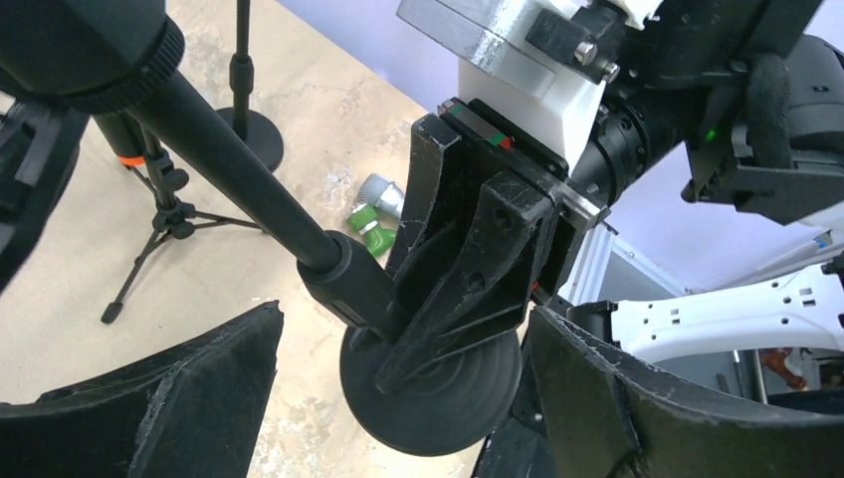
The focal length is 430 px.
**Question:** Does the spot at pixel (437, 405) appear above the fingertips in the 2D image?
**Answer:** no

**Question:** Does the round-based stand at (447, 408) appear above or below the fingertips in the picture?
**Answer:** below

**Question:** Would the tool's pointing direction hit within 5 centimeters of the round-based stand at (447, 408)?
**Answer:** no

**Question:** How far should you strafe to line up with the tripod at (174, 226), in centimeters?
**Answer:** left 25.2

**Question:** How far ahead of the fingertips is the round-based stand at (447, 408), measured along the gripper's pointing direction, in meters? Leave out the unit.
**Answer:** 0.007

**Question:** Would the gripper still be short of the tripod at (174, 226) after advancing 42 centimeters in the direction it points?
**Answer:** no

